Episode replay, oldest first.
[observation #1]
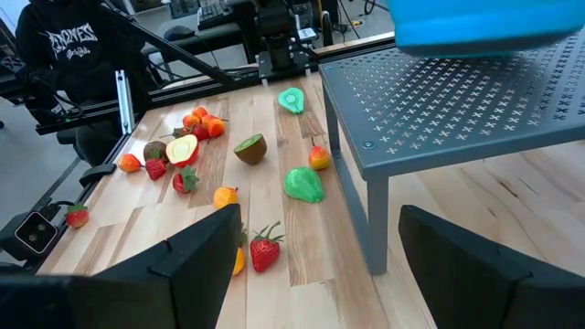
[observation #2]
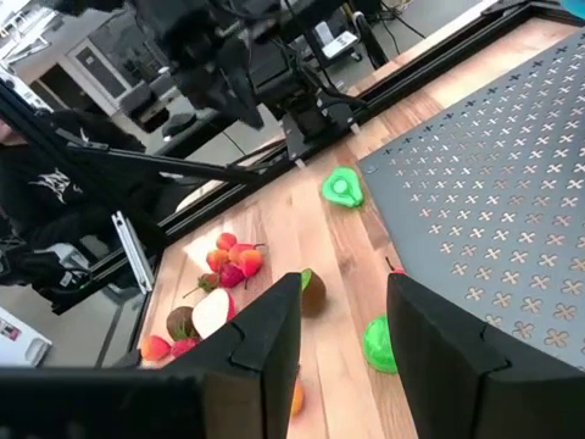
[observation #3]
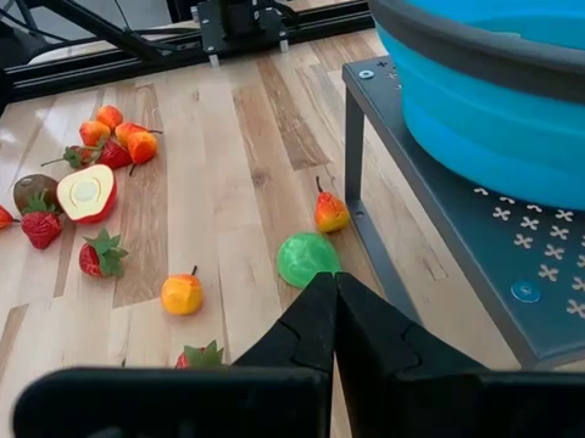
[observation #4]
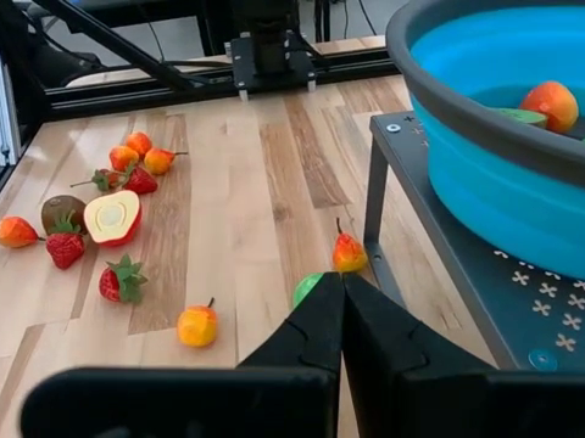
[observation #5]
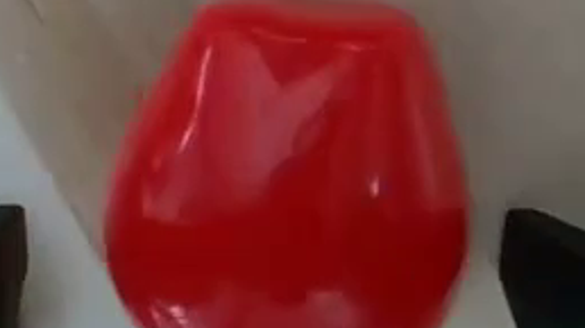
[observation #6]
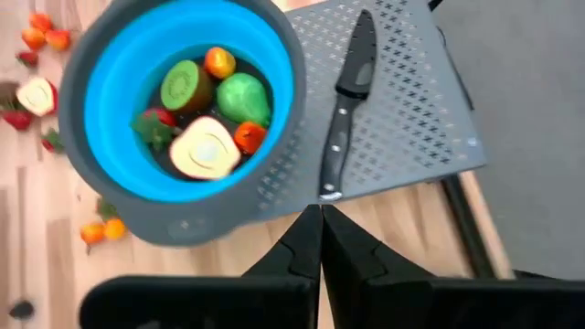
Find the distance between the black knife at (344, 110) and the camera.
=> It's about 29.3 cm away.
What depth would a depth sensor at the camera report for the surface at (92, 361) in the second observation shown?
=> Estimated at 239.1 cm.
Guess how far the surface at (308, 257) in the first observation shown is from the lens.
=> Its depth is about 31.3 cm.
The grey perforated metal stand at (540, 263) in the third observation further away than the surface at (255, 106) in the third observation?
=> No
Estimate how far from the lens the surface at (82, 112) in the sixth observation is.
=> 24.3 cm, roughly.
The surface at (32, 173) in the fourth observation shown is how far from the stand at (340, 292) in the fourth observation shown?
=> Estimated: 55.1 cm.
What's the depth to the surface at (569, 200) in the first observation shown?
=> It's roughly 30.7 cm from the lens.
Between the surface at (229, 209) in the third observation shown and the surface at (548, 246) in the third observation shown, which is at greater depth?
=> the surface at (229, 209) in the third observation shown
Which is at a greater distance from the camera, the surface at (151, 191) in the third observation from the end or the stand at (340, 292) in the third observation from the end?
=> That would be the surface at (151, 191) in the third observation from the end.
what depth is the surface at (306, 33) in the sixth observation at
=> Around 32.6 cm.
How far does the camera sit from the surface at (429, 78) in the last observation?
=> It's roughly 29.9 cm from the lens.
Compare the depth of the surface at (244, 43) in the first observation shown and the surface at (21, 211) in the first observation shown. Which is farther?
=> The surface at (21, 211) in the first observation shown sits farther back.
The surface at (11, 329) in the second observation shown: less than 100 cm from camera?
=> No
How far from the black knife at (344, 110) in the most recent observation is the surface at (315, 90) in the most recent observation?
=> roughly 4.0 cm
